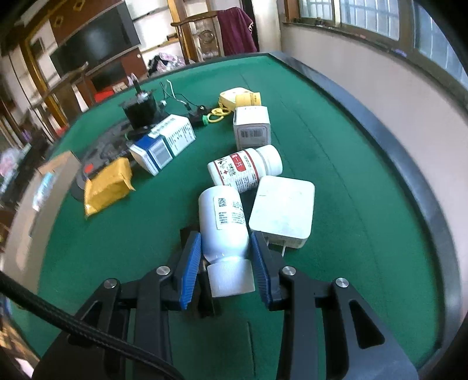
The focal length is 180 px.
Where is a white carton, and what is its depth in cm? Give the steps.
Location: (252, 127)
Opposite edges: (233, 129), (270, 123)
Size in the image = sqrt((270 - 233)^2 + (129 - 123)^2) = 37 px
True size: about 3.3 cm
Depth = focal length * true size / size in the image = 180 * 3.3 / 37 = 16.1 cm
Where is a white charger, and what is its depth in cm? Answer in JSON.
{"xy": [282, 207], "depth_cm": 12.2}
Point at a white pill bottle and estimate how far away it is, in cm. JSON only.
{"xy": [224, 225], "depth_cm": 11.0}
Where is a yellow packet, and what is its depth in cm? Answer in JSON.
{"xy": [107, 184], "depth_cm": 17.2}
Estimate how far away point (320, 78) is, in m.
0.29
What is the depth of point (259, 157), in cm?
14.4
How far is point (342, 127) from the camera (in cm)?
19.8
